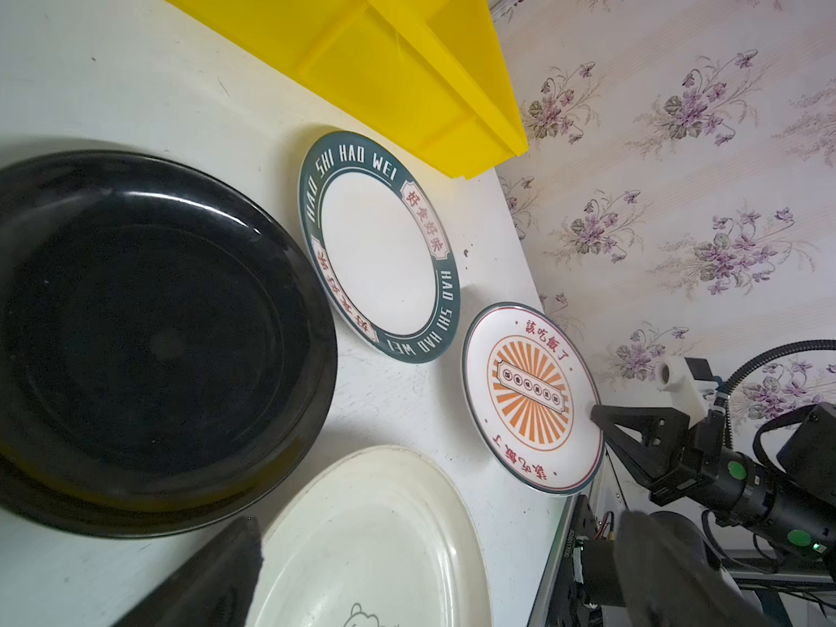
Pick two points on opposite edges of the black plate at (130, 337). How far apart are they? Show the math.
True size: about 14.1 cm
Edge pixels: (130, 153), (130, 535)
Size in pixels = 535 - 153 = 382 px
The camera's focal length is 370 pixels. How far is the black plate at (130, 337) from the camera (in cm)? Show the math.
Depth = focal length * true size / size in pixels = 370 * 14.1 / 382 = 13.7 cm
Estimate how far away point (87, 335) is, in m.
0.14
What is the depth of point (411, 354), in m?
0.28
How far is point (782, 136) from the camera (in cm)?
52.6
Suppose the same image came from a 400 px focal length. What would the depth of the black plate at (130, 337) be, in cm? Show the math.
Depth = focal length * true size / size in pixels = 400 * 14.1 / 382 = 14.8 cm
